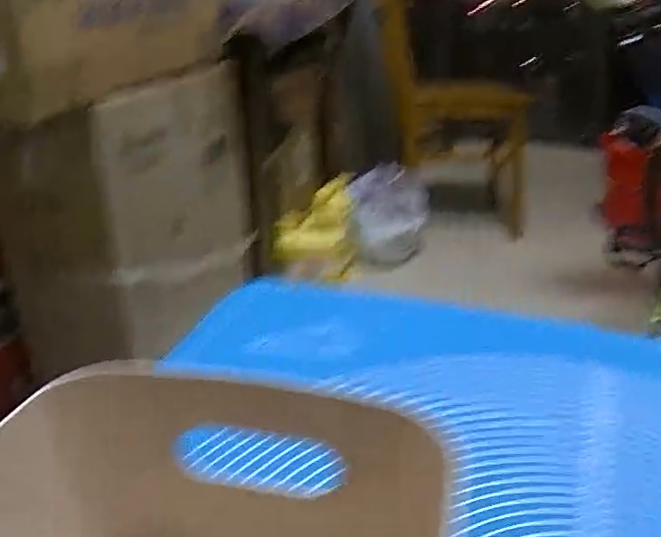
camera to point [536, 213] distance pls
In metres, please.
2.274
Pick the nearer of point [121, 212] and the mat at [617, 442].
mat at [617, 442]
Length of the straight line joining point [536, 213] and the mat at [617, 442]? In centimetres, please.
192.8
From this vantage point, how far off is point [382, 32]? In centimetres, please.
202.4
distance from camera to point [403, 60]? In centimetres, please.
194.0
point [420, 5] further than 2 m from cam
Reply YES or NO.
YES
